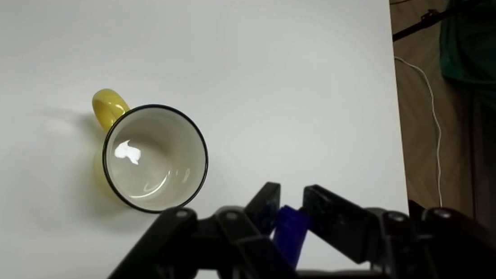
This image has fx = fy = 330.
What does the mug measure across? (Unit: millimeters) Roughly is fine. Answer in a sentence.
A gripper closing on the mug needs an opening of about 94 mm.
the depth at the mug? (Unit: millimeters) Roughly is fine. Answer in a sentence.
The depth of the mug is 371 mm.
